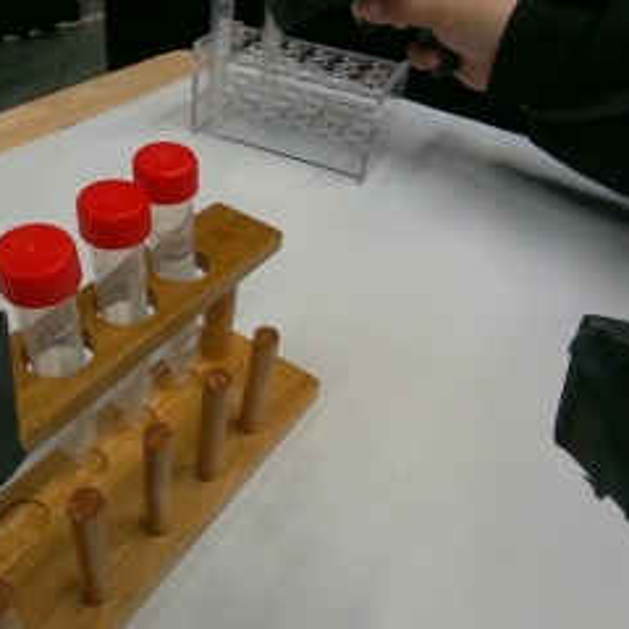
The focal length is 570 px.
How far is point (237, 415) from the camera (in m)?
0.253
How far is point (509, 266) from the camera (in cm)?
38.1
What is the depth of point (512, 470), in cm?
26.1
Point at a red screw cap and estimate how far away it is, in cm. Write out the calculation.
Position in the image: (35, 255)
Opposite edges: (26, 227), (45, 306)
Apparent size = sqrt((45 - 26)^2 + (306 - 227)^2) = 81 px
Real size ≈ 2.1 cm
Distance from the camera = focal length * real size / apparent size = 570 * 2.1 / 81 = 14.8 cm
